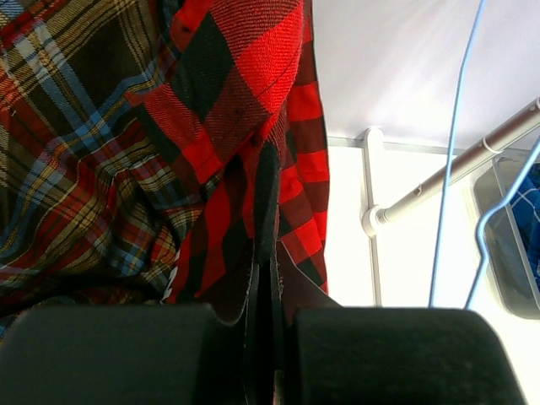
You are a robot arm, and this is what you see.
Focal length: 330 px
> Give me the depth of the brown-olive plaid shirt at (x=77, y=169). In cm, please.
22.4 centimeters
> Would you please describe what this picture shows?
The picture shows a dark gripper in front of red-and-black checked fabric and another plaid fabric, with a white rail, light blue wire and a clear bin on the right.
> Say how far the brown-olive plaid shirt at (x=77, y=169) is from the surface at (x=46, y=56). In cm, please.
8.4 centimeters
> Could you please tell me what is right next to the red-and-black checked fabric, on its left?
A multicolored plaid fabric is right next to it on the left.
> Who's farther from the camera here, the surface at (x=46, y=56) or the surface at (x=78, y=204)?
The surface at (x=78, y=204)
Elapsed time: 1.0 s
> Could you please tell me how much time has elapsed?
The elapsed time is 1.0 s.
